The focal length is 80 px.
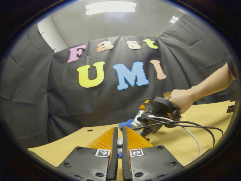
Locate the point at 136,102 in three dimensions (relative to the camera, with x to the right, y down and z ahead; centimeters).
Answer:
(17.5, 15.0, 84.3)

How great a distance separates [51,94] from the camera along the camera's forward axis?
0.716m

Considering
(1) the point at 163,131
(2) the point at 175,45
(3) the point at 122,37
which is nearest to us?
(1) the point at 163,131

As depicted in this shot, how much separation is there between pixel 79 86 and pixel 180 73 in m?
1.286

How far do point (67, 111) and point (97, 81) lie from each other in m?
0.530

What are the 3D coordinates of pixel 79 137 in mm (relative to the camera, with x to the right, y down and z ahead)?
(-315, 407, 452)

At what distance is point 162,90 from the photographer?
887 mm

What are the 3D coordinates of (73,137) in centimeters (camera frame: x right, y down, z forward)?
(-37.4, 41.9, 44.8)

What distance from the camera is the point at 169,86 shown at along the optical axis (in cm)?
89.7

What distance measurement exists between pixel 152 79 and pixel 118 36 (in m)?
1.198

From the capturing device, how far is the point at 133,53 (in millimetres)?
973

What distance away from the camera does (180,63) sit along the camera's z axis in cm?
83.0

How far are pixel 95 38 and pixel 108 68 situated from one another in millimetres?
1008

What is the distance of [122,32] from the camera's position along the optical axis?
1.183 meters

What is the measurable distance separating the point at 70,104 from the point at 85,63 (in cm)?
59.0

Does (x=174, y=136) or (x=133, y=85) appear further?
(x=133, y=85)

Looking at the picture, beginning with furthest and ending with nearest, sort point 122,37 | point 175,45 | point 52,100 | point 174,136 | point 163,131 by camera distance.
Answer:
point 122,37
point 175,45
point 52,100
point 163,131
point 174,136

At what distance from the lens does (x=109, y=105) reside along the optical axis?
829 mm

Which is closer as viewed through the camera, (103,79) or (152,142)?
(152,142)

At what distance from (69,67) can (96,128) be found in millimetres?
890

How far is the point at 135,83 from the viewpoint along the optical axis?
0.880 metres

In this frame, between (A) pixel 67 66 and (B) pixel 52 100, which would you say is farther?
(A) pixel 67 66

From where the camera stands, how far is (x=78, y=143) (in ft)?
1.135
